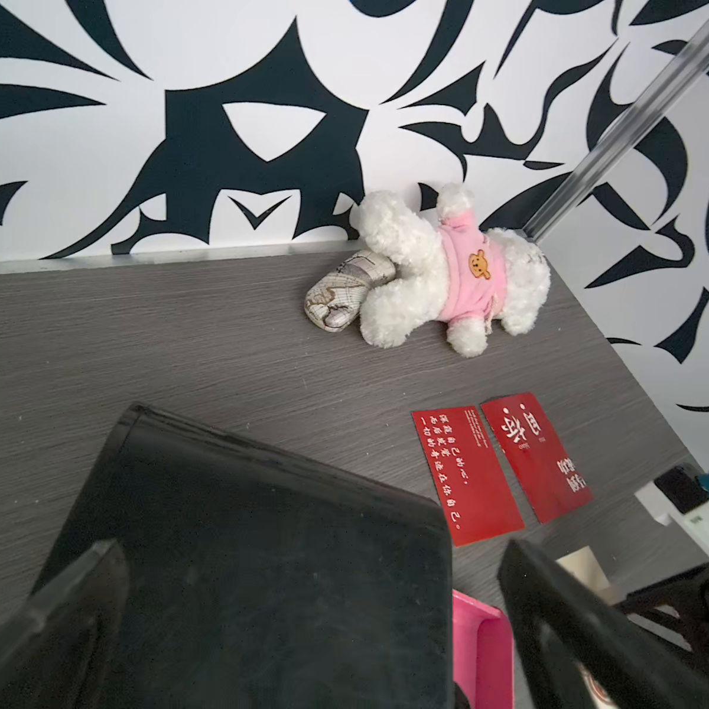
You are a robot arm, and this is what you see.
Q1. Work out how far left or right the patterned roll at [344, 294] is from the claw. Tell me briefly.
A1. For the patterned roll at [344, 294]: 2.0 inches right.

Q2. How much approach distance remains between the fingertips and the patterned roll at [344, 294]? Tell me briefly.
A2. Something like 16.4 inches.

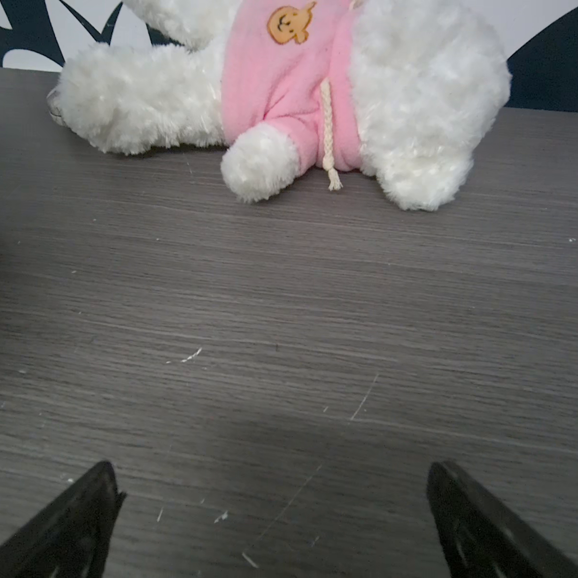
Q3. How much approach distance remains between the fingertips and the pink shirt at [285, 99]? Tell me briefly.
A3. Something like 7.3 inches.

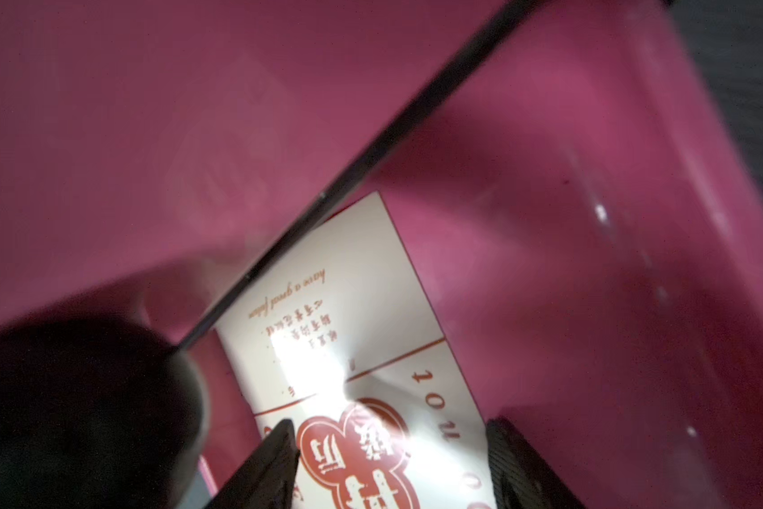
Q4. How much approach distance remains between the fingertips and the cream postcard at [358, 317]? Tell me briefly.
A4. Something like 1.1 inches.

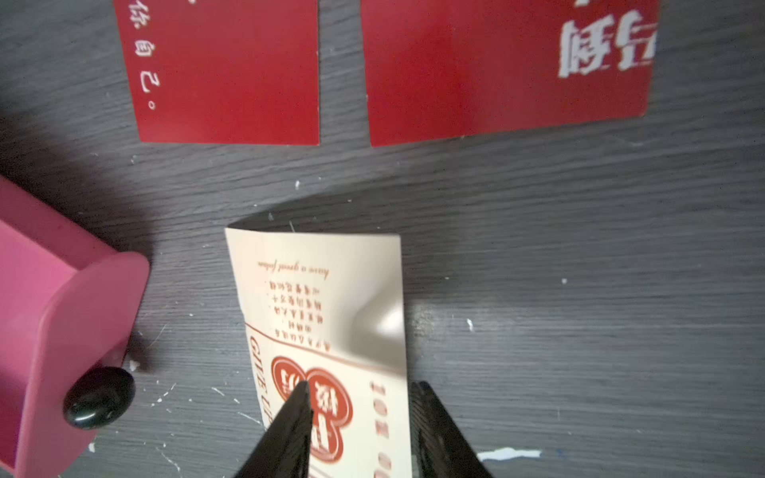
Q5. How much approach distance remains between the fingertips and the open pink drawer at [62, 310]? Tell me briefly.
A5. Something like 1.2 inches.

